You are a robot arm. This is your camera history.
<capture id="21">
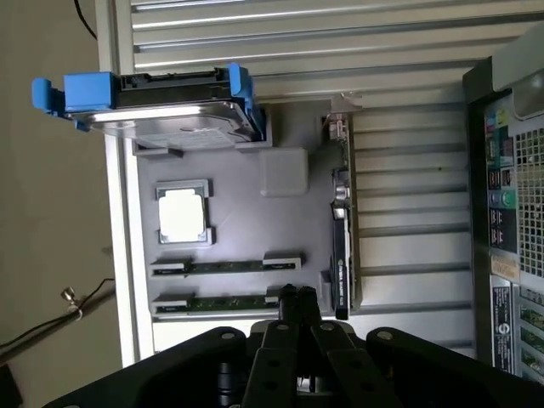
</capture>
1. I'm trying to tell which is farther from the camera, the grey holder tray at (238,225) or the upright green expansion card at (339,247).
the grey holder tray
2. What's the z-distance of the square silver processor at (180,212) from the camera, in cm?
32.1 cm
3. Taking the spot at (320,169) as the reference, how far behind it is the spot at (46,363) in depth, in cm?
94.0 cm
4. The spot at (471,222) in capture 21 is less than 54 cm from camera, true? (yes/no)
yes
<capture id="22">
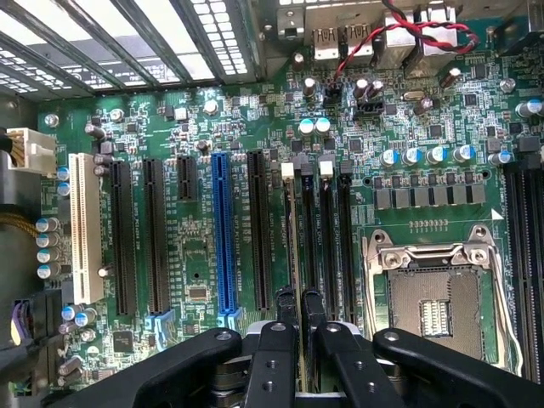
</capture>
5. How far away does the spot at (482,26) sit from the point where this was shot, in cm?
18.1 cm
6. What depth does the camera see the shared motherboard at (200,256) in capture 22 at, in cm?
19.7 cm
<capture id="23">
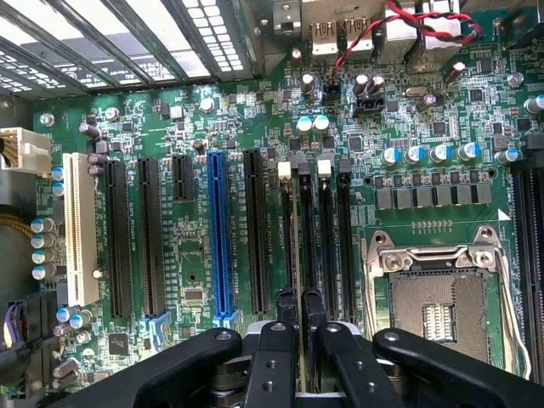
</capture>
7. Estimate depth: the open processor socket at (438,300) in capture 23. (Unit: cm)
17.8 cm
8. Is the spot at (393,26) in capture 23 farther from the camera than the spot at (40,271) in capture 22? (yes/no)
no
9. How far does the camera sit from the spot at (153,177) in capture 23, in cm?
19.1 cm
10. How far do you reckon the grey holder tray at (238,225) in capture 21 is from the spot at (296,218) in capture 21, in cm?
5.7 cm
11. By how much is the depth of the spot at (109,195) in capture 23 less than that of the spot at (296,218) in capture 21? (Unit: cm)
13.7 cm
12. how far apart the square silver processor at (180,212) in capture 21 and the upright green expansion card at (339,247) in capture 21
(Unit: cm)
15.6 cm
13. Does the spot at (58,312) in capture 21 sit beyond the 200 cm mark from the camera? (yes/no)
no
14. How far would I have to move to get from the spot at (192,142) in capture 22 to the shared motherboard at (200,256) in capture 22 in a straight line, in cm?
6.7 cm
